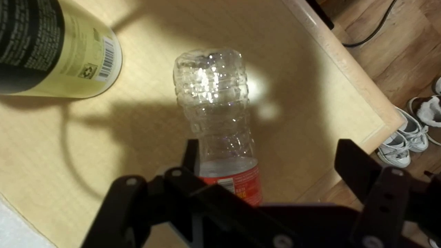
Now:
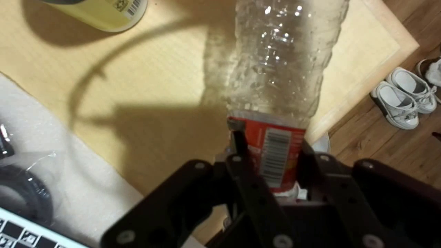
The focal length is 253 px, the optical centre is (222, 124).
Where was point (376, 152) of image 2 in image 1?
hidden
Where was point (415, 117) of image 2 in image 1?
[407, 156]
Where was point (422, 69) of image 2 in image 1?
[414, 107]
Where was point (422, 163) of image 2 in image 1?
hidden
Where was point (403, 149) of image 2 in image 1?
hidden
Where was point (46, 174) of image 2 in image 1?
out of view
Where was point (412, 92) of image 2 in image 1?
[404, 130]
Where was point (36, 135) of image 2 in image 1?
out of view
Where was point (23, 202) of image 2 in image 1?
out of view
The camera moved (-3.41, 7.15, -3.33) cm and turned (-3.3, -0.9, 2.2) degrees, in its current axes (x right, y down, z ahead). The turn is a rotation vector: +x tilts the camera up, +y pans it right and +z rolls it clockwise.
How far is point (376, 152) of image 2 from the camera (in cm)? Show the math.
In image 1: hidden, so can't triangulate
Estimated depth: about 114.0 cm
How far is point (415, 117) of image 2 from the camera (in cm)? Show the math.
In image 1: (407, 156)
Lens distortion: small
Corrected for the turn = (407, 156) rotated by (3.3, 0.9, -2.2) degrees = (413, 134)
Disparity in y = 134 - 117 = 17 px
Pixels from centre = 134 - 124 = 10 px
Depth = (focal length * move down - pixels from centre * move ahead) / disparity = (253 * 7.15 - 10 * (-3.33)) / 17 = (1808.95 - (-33.3)) / 17 = 1842.25 / 17 = 108.4 cm
